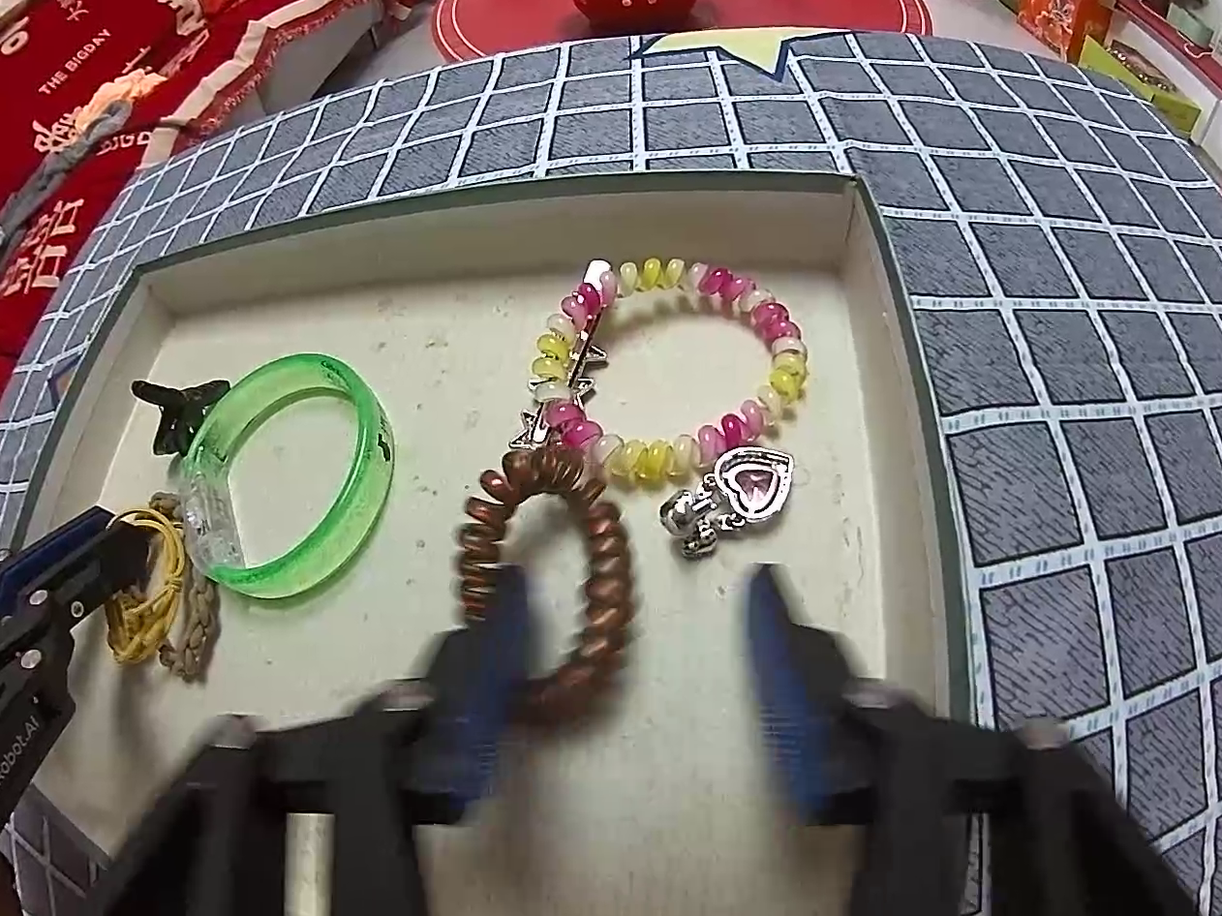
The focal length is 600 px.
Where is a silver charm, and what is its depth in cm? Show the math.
Pixel: (745, 490)
Edges: (674, 536), (791, 457)
Size in pixels = √((791 − 674)² + (536 − 457)²) = 141 px
Physical size ≈ 3.4 cm
Distance = focal length × physical size / size in pixels = 600 × 3.4 / 141 = 14.5 cm
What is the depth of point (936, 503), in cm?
10.6
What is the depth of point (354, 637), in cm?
13.3
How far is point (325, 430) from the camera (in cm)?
16.6
